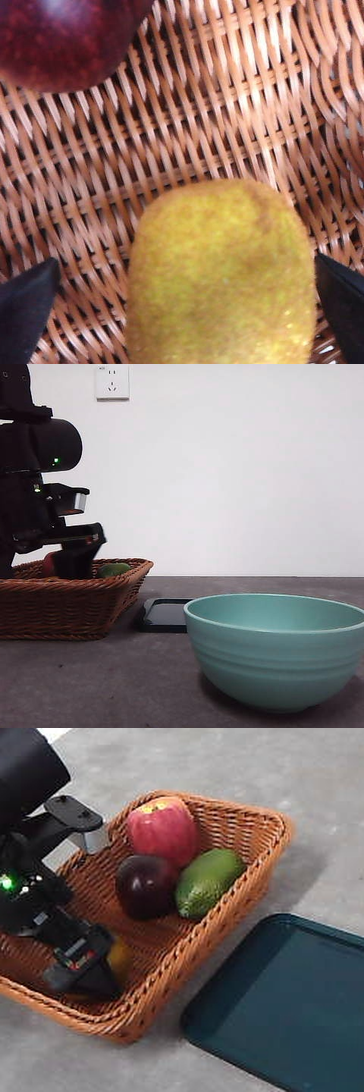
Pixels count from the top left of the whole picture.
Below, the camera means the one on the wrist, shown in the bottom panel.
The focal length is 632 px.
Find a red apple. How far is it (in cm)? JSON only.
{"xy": [162, 828], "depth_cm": 61.5}
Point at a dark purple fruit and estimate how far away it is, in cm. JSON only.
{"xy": [148, 883], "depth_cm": 58.1}
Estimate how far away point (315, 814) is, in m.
0.703
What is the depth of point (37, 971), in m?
0.600
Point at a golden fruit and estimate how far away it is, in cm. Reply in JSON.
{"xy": [118, 957], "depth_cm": 54.8}
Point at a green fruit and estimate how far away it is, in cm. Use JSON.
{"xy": [209, 880], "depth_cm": 57.0}
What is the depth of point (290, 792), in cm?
74.4
